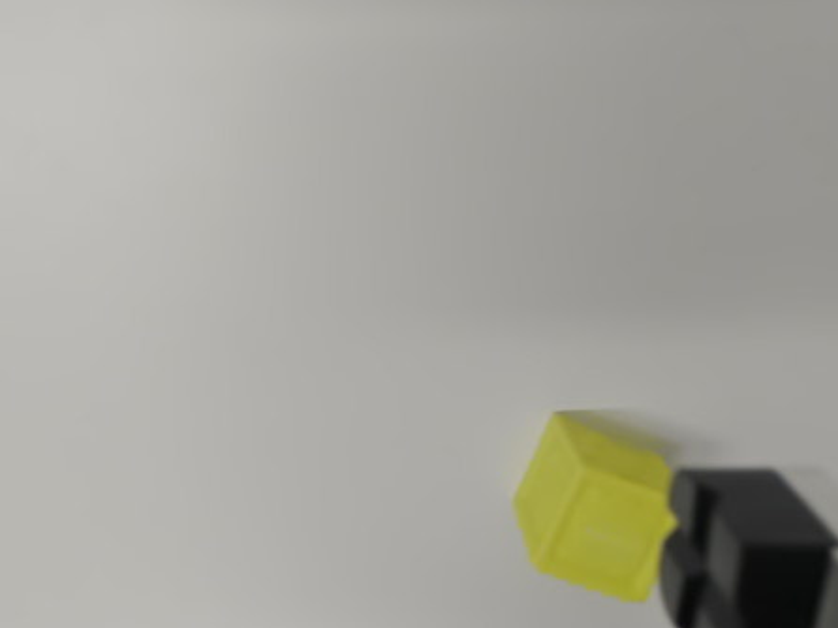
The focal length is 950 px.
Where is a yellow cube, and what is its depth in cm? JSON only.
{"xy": [594, 506], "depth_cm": 42.4}
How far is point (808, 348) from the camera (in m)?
0.457
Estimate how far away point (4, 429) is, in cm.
48.3
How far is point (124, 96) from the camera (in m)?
0.437
